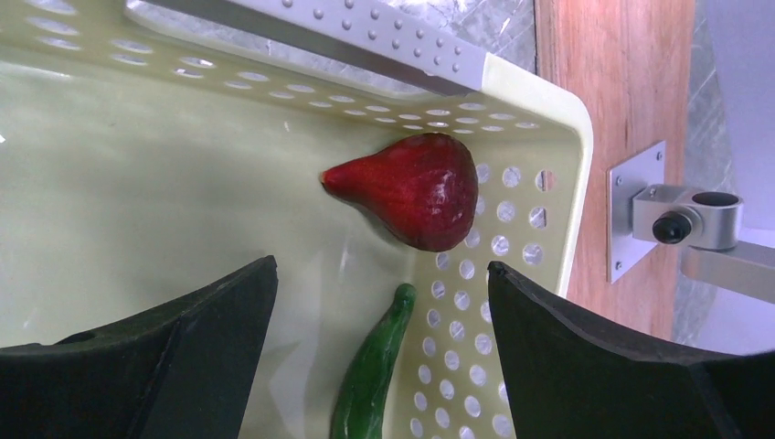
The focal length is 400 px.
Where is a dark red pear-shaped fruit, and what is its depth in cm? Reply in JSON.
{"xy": [421, 192], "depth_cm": 15.6}
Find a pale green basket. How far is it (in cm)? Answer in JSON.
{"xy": [577, 183], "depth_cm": 15.1}
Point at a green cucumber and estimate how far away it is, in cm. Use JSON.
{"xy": [370, 367], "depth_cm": 18.9}
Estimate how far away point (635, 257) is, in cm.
35.2
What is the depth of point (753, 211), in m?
0.60
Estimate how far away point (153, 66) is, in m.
0.12
